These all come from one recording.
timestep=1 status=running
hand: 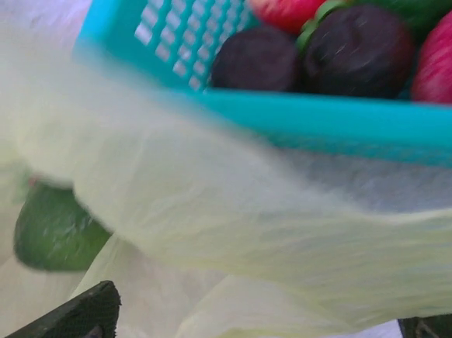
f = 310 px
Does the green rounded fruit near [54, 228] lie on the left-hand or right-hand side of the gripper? left
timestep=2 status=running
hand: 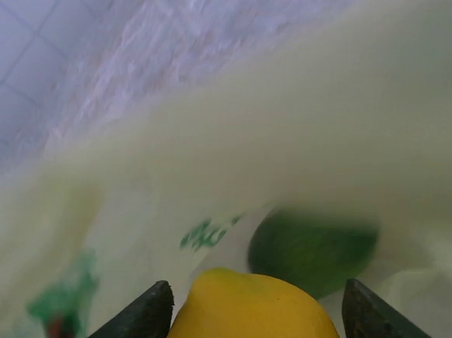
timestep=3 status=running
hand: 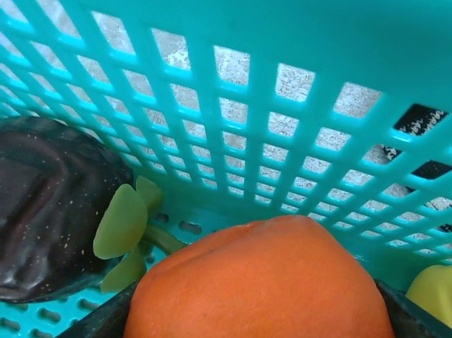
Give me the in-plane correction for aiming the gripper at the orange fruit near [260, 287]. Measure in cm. right 0.0, up 2.4
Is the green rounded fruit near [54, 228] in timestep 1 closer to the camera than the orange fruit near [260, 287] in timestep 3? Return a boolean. false
